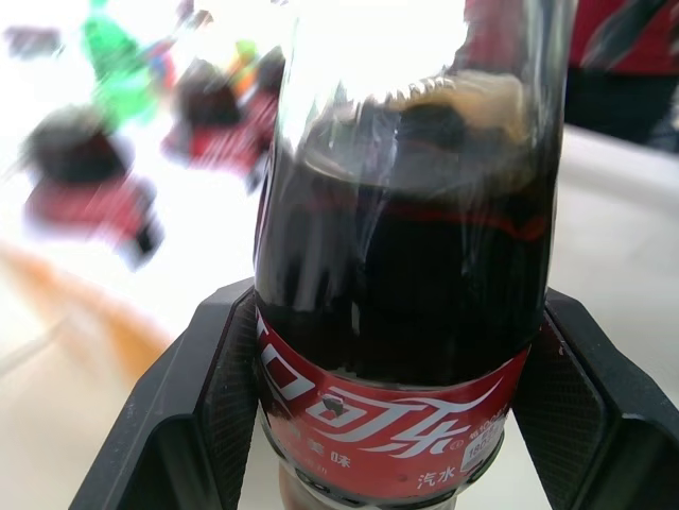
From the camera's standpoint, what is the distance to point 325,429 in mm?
67

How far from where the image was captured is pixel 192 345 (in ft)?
0.222

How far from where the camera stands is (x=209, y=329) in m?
0.071

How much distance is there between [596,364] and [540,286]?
0.015 metres

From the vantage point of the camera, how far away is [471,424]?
6.6 centimetres

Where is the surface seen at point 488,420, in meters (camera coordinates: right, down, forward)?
(0.025, 0.027, 0.068)

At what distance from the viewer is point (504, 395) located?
0.225 feet

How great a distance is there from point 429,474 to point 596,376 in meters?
0.030

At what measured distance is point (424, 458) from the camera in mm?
66

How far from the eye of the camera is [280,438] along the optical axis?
0.251ft

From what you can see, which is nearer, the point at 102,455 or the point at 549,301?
the point at 102,455

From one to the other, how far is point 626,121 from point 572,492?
0.965 metres

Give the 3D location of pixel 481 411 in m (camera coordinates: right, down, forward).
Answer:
(0.022, 0.025, 0.066)

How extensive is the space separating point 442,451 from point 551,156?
0.049 m

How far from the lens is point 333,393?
0.063 metres

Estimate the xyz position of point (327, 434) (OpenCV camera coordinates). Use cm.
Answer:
(-0.2, 2.9, 6.7)

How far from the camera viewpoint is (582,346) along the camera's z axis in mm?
67

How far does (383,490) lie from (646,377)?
0.045 m

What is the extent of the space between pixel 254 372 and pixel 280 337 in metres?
0.017
